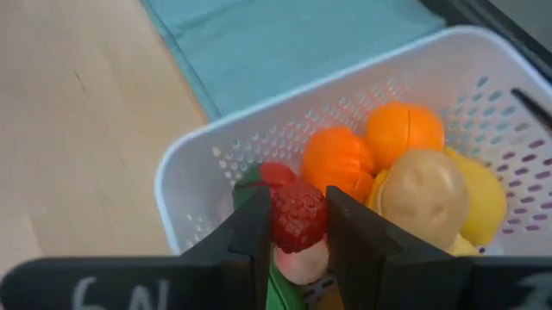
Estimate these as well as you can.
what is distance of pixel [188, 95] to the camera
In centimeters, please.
around 24.0 cm

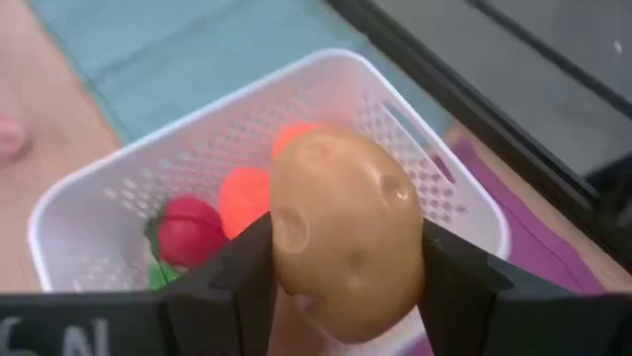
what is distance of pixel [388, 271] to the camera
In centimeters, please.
around 7.9 cm

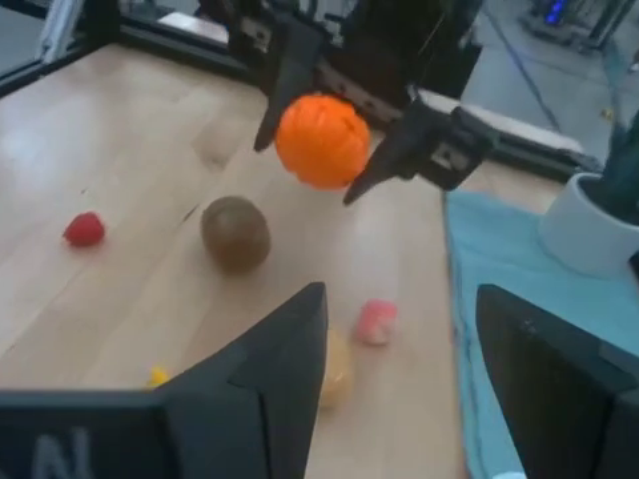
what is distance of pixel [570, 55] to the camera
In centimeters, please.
around 451.8 cm

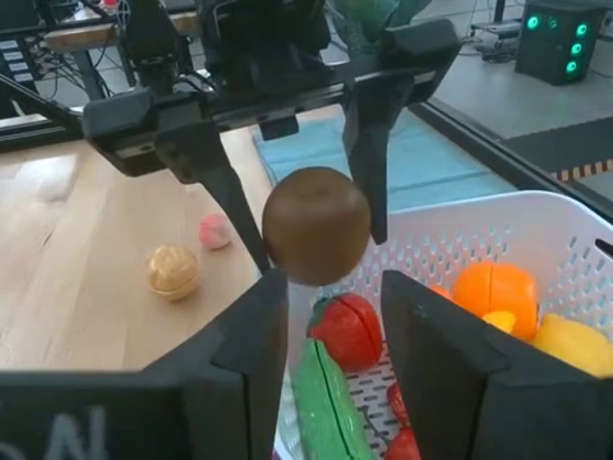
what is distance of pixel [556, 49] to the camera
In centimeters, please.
around 292.9 cm

